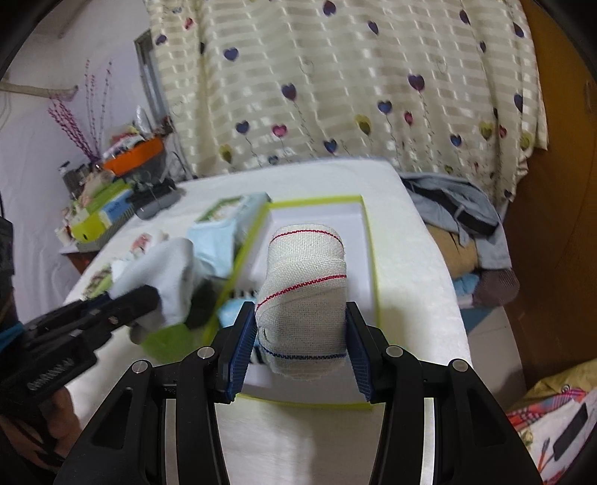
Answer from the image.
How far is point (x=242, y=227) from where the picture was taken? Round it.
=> Roughly 29 centimeters.
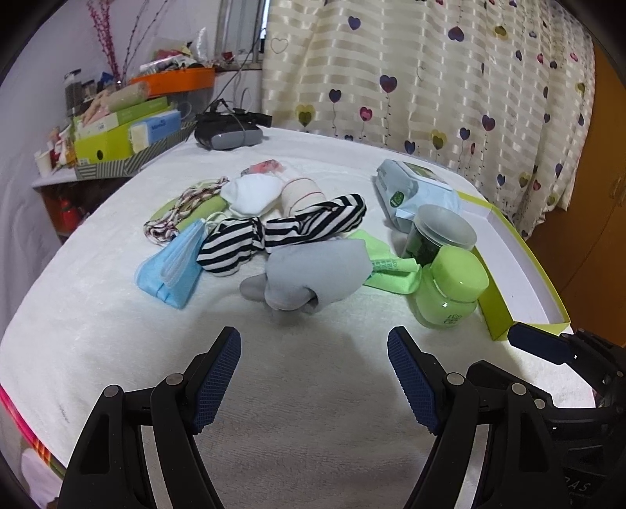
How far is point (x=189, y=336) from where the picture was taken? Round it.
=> Roughly 16 centimeters.
